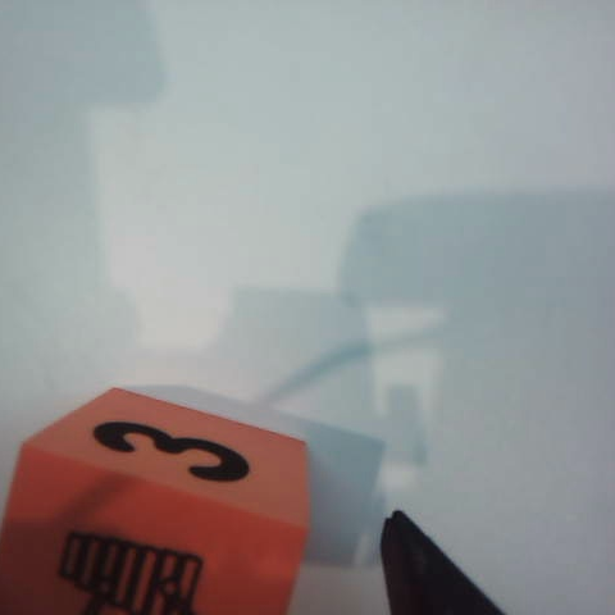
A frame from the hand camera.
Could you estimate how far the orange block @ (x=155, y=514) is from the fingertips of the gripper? Close to 0.4cm.
